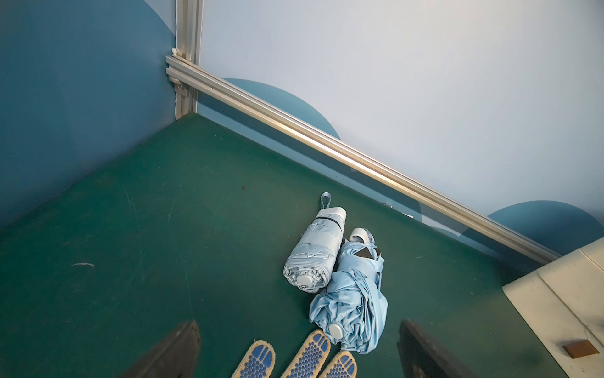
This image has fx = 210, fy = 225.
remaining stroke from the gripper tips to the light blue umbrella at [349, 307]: 10.4 centimeters
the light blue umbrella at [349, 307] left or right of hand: right
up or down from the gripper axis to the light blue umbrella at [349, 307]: down
